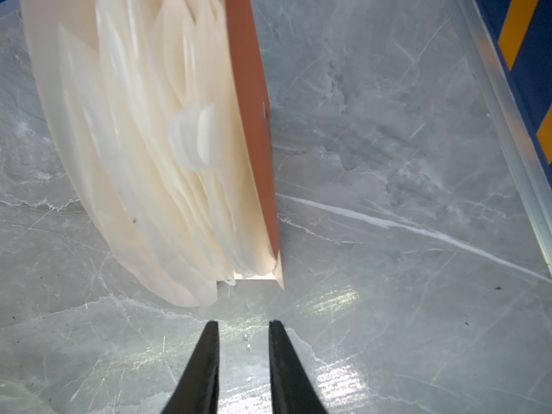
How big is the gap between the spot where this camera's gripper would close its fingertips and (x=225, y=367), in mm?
109

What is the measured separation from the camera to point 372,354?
0.589 ft

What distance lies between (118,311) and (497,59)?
0.387 metres

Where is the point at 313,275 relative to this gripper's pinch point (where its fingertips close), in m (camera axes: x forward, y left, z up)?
(0.084, -0.039, 0.000)

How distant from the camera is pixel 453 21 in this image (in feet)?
0.598

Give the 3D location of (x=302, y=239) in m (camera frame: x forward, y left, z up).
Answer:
(0.179, -0.018, -0.023)

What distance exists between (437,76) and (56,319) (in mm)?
345

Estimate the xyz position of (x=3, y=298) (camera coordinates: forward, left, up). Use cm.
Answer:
(17.2, 23.1, -7.3)

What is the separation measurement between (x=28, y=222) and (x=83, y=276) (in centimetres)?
6.6

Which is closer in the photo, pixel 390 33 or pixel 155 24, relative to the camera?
pixel 155 24

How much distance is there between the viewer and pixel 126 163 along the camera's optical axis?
0.235ft

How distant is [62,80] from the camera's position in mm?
61

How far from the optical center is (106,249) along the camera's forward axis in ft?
0.575

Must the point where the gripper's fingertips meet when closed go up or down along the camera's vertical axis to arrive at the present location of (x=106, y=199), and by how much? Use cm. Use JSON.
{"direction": "up", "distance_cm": 5.0}

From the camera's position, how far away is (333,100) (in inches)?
7.07

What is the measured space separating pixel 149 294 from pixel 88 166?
0.136 meters

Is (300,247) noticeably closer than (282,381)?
No

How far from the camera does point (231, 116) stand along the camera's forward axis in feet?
0.222

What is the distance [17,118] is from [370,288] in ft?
1.039

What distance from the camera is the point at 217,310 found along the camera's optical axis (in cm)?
17.7

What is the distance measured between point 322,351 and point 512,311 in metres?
0.131

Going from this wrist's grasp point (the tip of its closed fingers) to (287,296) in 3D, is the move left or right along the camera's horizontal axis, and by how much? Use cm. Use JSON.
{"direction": "right", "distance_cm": 2.1}

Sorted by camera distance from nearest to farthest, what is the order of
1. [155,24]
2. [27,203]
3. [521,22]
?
[155,24] → [27,203] → [521,22]

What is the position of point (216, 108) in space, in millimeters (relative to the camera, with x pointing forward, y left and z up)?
(66, 18, 27)

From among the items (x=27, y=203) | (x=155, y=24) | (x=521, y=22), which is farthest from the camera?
(x=521, y=22)

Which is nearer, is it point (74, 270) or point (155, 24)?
point (155, 24)

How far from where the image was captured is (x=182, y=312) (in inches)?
6.92
